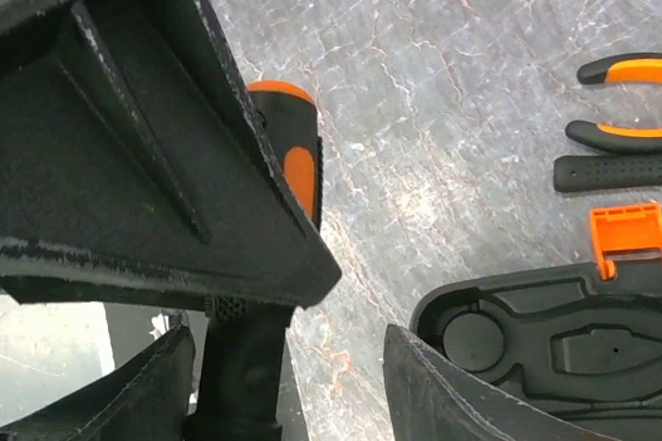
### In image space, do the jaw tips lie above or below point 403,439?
In the 2D image, the jaw tips are above point 403,439.

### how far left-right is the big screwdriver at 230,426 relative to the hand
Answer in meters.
For the big screwdriver at 230,426: 0.014m left.

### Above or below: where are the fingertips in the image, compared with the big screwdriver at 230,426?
The fingertips appear above the big screwdriver at 230,426 in the image.

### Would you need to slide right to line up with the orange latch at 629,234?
yes

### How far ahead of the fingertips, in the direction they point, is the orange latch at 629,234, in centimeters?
13.5cm more.

